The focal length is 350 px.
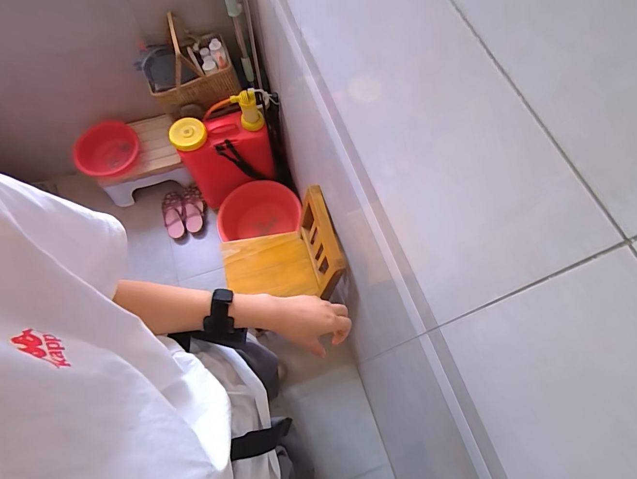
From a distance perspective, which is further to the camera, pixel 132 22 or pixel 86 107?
pixel 86 107

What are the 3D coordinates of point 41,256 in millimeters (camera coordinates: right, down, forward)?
(-184, 11, 231)

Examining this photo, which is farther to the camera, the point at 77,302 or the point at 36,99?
the point at 36,99

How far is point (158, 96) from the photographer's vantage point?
1.212 metres

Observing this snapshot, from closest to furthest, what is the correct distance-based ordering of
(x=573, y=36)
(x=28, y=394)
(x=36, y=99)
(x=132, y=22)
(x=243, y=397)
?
(x=28, y=394) < (x=243, y=397) < (x=132, y=22) < (x=36, y=99) < (x=573, y=36)

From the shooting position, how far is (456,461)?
1128 mm

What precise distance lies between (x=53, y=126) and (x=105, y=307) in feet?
5.291

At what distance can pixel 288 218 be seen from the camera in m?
1.586

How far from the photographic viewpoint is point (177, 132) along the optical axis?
122.1 centimetres

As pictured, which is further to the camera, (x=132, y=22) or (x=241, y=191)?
(x=241, y=191)

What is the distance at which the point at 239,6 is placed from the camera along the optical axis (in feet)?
3.910

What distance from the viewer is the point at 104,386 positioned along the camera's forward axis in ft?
0.807

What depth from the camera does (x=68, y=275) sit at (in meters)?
0.253

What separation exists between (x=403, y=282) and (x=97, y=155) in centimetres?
133.0

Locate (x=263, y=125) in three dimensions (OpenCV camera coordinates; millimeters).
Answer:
(-200, -413, 1266)

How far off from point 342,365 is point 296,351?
182 millimetres

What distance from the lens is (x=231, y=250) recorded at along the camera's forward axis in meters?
1.222

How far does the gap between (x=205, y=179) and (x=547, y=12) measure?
6.030 feet

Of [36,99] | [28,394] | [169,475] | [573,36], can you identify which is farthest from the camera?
[573,36]

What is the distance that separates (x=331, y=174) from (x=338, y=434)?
0.949 meters

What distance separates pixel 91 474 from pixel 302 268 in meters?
0.988

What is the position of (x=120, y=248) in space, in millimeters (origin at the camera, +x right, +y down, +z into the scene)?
(-214, 10, 375)

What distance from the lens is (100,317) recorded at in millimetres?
285
